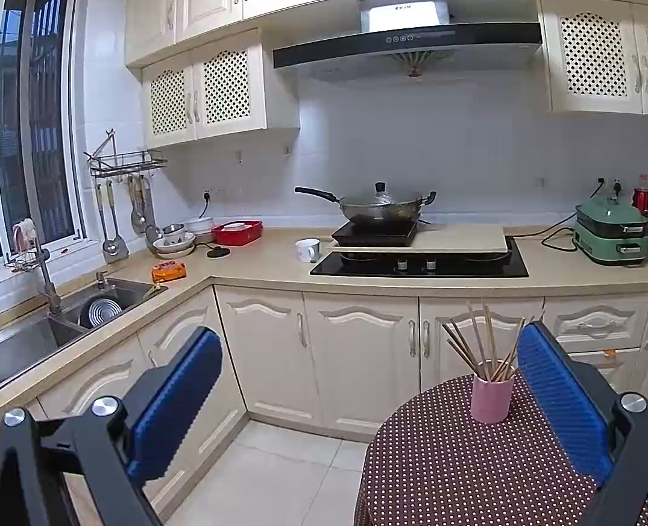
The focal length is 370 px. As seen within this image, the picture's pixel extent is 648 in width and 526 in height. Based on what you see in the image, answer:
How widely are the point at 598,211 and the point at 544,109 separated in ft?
1.36

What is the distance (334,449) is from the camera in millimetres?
1464

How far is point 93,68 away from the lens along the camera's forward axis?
1.30m

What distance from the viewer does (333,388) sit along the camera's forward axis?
1.40 metres

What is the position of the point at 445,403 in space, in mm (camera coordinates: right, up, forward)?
(248, -305, 721)

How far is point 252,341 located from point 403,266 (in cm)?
67.3

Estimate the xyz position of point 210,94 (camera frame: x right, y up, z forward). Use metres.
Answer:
(-0.520, 0.719, 1.466)

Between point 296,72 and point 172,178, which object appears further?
point 172,178

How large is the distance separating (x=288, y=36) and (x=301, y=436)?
1.77m

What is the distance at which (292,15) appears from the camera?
1185 mm

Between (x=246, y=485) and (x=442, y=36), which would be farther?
(x=246, y=485)

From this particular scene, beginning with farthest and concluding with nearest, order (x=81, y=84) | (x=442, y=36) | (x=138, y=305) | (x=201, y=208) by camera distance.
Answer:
(x=201, y=208) > (x=81, y=84) > (x=138, y=305) > (x=442, y=36)

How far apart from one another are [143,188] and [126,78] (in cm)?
56.8

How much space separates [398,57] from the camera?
115.8cm

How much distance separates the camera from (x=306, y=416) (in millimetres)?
1520

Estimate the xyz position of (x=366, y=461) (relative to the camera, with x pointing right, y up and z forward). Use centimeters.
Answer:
(6.7, -36.5, 61.0)

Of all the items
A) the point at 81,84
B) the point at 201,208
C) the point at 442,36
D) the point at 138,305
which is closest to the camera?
the point at 442,36

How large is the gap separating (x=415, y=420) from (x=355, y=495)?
773 mm

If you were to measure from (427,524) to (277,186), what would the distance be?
64.48 inches

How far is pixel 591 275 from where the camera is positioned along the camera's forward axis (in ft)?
3.18

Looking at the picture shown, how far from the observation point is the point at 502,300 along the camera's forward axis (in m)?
1.04

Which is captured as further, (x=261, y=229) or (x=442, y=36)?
(x=261, y=229)

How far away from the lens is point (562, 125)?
124.6cm
